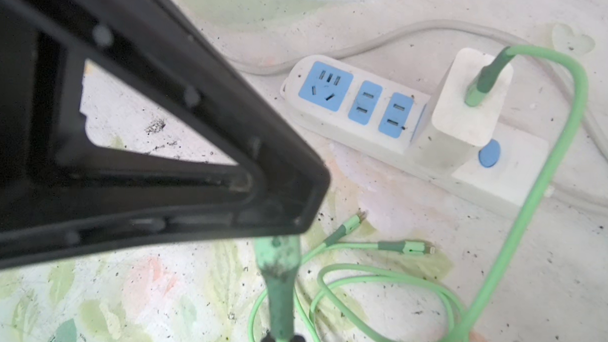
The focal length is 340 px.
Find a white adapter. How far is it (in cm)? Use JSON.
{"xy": [444, 141], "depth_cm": 19.0}
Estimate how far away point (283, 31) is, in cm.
31.8
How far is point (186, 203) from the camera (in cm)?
6.9
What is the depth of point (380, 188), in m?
0.260
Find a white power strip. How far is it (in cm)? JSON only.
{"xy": [347, 103], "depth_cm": 25.5}
